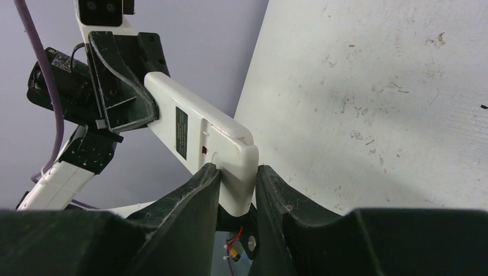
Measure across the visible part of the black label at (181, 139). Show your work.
Real size ≈ 3.4 cm
Edges: (181, 110), (181, 156)
Size in the image = 156 − 110 = 46 px
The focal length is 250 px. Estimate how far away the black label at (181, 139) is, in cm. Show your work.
Distance = focal length × real size ÷ size in the image = 250 × 3.4 ÷ 46 = 18.5 cm
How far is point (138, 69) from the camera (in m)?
0.27
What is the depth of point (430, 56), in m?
0.26
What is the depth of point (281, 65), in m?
0.56
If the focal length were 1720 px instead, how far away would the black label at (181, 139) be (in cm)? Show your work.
Distance = focal length × real size ÷ size in the image = 1720 × 3.4 ÷ 46 = 127.1 cm
